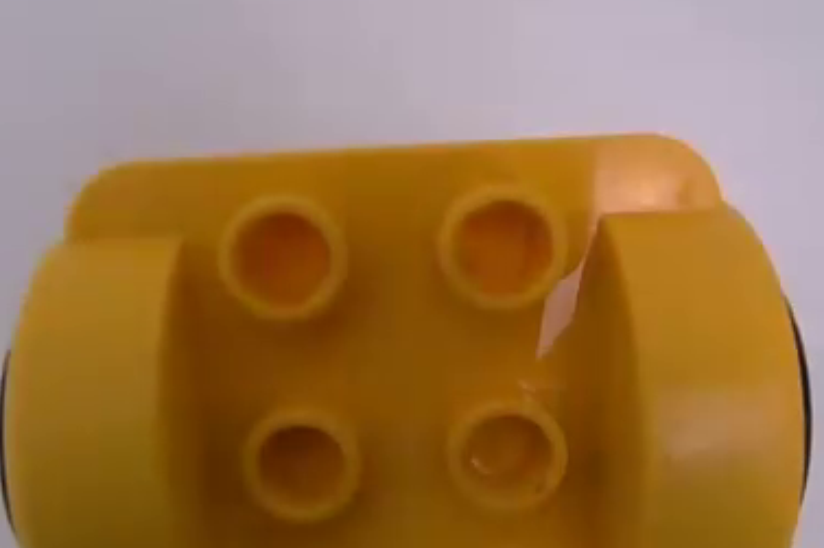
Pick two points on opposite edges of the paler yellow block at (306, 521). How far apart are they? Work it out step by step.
Real size ≈ 6.1 cm
Edges: (16, 521), (794, 521)
Size in pixels = 794 − 16 = 778 px
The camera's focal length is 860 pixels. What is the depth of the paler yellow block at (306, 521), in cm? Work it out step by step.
Depth = focal length × real size ÷ size in pixels = 860 × 6.1 ÷ 778 = 6.7 cm
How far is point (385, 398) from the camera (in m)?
0.073
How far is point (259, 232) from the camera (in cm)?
6.9
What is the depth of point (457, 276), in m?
0.068
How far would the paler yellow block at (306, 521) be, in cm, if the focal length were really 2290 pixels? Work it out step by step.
Depth = focal length × real size ÷ size in pixels = 2290 × 6.1 ÷ 778 = 18.0 cm
